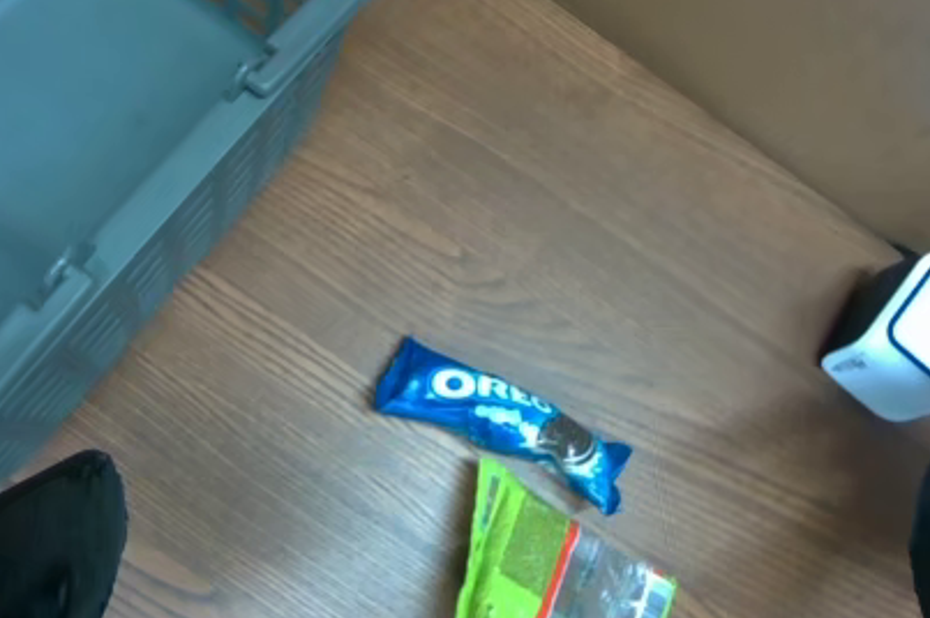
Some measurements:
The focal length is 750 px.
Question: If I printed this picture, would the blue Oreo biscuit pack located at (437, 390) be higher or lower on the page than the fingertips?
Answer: Higher.

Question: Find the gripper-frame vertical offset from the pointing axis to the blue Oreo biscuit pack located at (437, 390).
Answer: Down by 25.3cm.

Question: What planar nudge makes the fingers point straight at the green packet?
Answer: Right by 3.3cm, then down by 35.8cm.

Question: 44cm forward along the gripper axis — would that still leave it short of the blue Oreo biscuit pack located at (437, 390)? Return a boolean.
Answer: False

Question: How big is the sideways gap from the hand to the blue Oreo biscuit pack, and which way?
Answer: Left by 5.0cm.

